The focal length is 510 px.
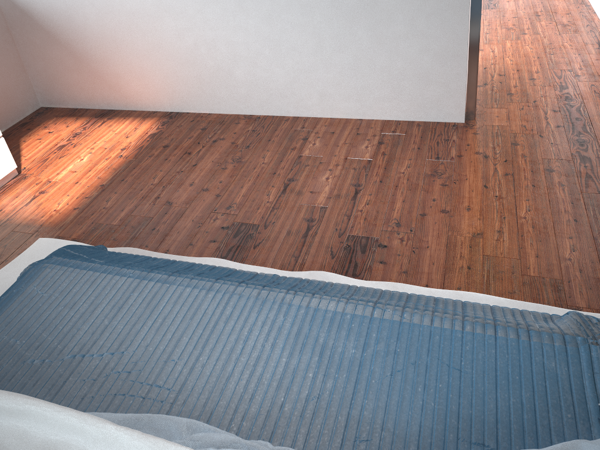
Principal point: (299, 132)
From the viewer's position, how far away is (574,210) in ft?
6.96

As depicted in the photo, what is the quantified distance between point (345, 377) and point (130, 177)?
1861mm

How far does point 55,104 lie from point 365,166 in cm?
243

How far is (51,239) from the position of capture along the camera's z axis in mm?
2345

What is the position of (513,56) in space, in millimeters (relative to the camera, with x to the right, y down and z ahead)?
(1485, -526, 3555)

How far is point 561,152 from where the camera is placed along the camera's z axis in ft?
8.19

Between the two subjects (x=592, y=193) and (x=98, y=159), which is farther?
(x=98, y=159)

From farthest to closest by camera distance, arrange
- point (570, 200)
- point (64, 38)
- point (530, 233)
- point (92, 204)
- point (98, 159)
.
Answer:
point (64, 38), point (98, 159), point (92, 204), point (570, 200), point (530, 233)

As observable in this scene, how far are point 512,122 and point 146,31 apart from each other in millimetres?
2219

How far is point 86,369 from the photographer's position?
4.49 ft

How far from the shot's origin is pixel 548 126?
271 cm

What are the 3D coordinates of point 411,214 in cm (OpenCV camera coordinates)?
(49, 36, 223)

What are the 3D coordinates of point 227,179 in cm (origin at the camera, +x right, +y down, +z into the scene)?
(-37, 24, 264)

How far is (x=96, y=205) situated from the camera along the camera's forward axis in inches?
101

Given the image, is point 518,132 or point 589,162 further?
point 518,132

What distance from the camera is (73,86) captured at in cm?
359

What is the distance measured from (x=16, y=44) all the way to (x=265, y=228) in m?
2.45

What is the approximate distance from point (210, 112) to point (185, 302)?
6.34 ft

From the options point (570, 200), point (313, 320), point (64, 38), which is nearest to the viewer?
point (313, 320)

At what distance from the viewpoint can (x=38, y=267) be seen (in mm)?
1761

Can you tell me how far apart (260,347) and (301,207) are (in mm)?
1027

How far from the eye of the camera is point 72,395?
131cm

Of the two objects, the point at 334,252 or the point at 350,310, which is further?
the point at 334,252
